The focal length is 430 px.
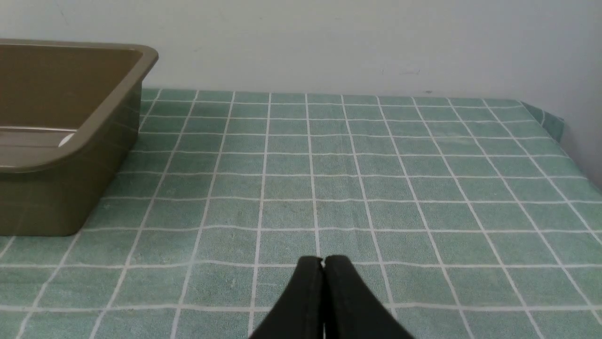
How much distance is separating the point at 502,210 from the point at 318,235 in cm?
17.4

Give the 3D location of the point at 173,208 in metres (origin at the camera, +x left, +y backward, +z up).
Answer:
(0.120, -0.376, -0.027)

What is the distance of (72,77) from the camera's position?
0.45m

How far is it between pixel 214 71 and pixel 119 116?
0.22 metres

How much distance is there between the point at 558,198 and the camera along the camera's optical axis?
411mm

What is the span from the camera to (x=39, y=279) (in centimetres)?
30.4

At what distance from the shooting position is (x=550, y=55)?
571 millimetres

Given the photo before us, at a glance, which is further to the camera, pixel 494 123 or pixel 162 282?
pixel 494 123

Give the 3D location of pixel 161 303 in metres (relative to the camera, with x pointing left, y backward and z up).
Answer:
(0.102, -0.292, -0.086)

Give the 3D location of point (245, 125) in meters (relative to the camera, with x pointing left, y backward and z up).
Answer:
(0.077, -0.507, 0.062)

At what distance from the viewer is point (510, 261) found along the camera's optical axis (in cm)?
34.0

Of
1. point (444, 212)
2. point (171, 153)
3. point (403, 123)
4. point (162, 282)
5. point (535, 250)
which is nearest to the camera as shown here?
point (162, 282)

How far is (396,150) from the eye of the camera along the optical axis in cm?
47.3

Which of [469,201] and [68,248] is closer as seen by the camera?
[68,248]

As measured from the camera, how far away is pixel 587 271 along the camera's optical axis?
33.5cm

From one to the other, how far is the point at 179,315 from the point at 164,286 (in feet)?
0.10

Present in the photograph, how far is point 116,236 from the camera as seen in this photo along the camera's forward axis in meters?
0.34

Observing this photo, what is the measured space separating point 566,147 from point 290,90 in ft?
1.41

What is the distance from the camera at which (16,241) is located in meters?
0.33

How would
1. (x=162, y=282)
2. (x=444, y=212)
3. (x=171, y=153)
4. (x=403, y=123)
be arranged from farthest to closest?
(x=403, y=123)
(x=171, y=153)
(x=444, y=212)
(x=162, y=282)

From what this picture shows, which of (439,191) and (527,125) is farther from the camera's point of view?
(527,125)

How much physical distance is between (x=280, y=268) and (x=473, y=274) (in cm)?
14.7

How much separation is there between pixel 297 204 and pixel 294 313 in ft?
0.99
